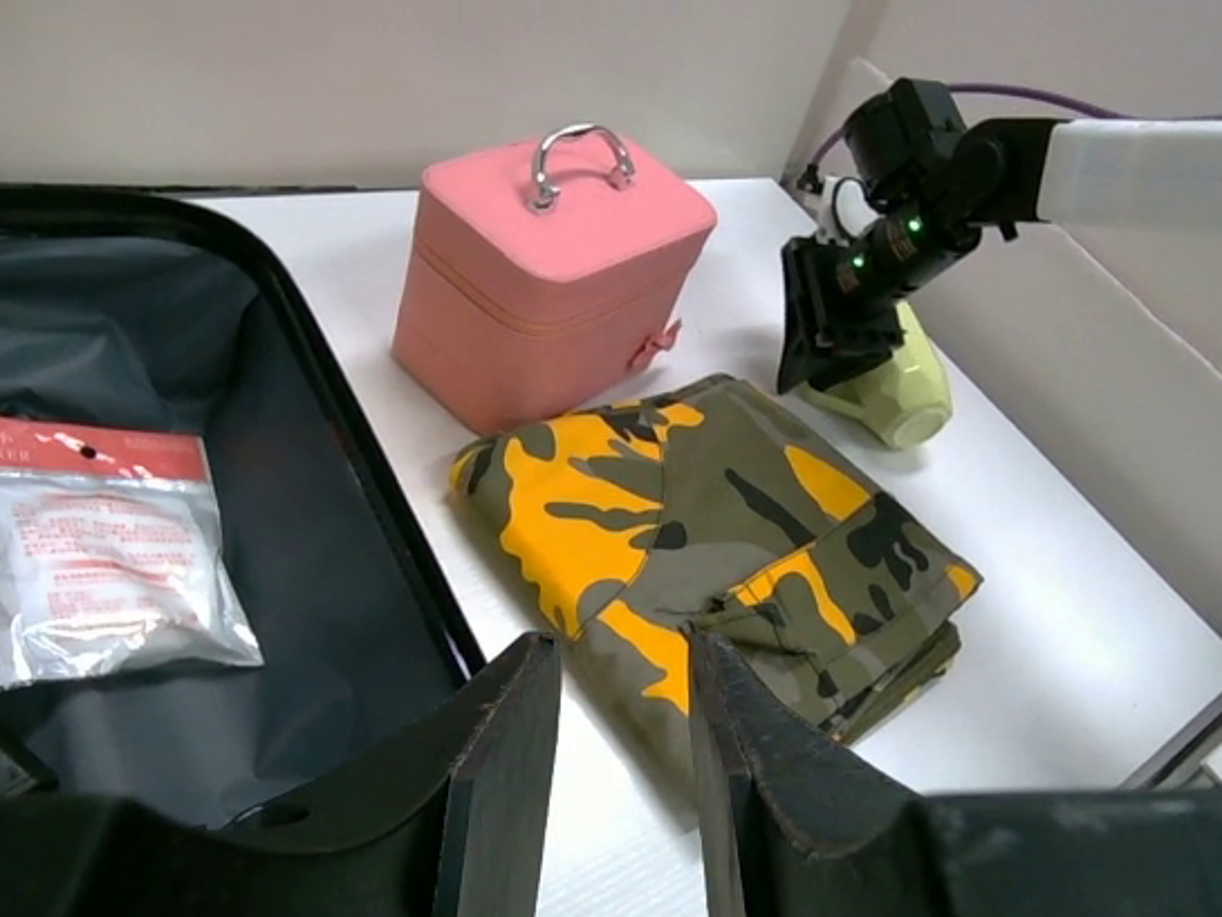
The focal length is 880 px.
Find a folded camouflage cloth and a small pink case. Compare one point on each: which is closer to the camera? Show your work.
Folded camouflage cloth: pixel (716, 539), depth ~ 56.5 cm
Small pink case: pixel (550, 281), depth ~ 49.8 cm
Depths: 49.8 < 56.5
Closer: small pink case
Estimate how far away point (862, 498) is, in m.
0.624
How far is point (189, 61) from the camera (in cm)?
58.9
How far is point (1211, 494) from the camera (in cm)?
76.5
